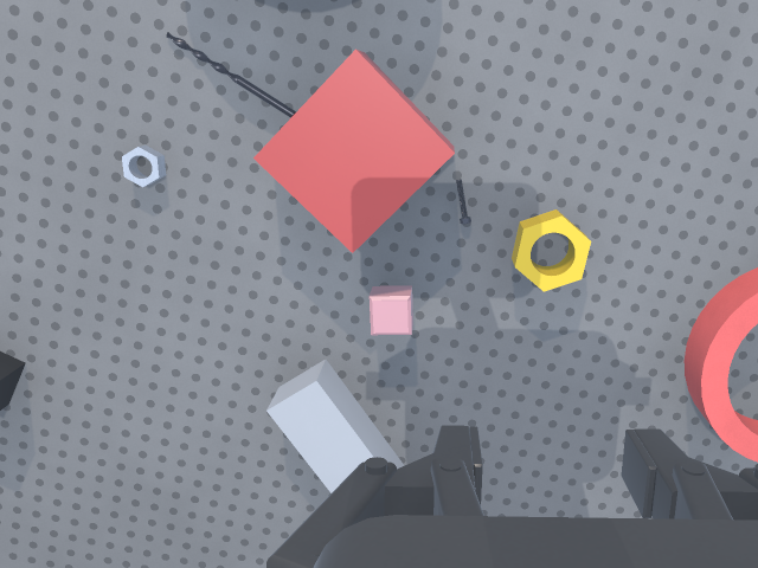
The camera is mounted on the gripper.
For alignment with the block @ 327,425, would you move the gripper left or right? left
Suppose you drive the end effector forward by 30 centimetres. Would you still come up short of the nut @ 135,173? no
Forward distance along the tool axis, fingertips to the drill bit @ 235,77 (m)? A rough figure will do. 0.17 metres
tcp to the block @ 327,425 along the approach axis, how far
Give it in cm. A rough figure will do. 15 centimetres
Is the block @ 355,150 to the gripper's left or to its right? left
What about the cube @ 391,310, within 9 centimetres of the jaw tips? no
